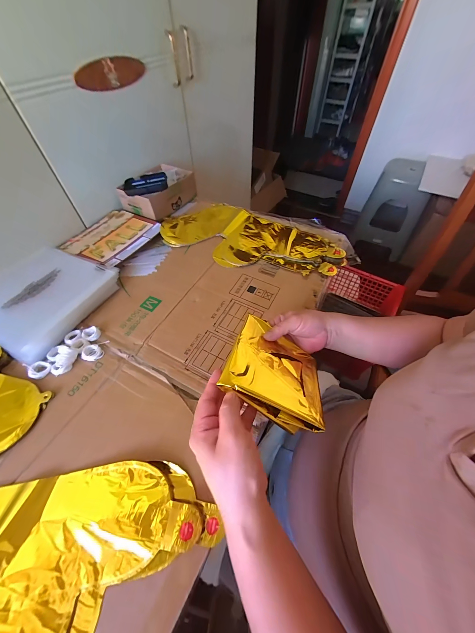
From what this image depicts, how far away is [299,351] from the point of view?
37.8 cm

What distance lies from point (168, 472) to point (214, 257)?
1.394ft

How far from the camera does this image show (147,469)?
0.301 meters

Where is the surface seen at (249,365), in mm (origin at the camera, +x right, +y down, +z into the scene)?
(15, 62, 297)

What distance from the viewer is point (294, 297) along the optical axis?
0.490 meters

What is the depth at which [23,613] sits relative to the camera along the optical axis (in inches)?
9.29

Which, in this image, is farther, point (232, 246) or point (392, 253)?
point (392, 253)

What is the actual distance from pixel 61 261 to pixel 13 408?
0.314 meters

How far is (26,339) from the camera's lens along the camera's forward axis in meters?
0.403

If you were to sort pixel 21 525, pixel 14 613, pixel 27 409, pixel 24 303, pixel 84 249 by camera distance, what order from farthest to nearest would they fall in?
pixel 84 249 → pixel 24 303 → pixel 27 409 → pixel 21 525 → pixel 14 613

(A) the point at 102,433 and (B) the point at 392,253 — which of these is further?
(B) the point at 392,253

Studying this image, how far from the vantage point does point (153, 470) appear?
30.1 cm

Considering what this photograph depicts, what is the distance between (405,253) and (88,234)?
207.3 cm

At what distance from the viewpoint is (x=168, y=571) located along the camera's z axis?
0.257 metres

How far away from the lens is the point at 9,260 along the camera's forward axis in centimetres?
56.0

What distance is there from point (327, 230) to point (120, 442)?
2.188 ft

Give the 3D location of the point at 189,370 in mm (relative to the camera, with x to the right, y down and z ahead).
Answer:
(-80, 90, 392)

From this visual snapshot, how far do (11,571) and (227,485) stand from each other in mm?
270

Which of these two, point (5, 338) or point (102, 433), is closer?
point (102, 433)

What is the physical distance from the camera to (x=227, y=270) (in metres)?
0.533

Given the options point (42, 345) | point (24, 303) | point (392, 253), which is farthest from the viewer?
point (392, 253)

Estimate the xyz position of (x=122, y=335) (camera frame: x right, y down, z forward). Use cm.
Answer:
(-21.1, 3.6, 43.1)

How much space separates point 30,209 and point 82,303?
0.275m
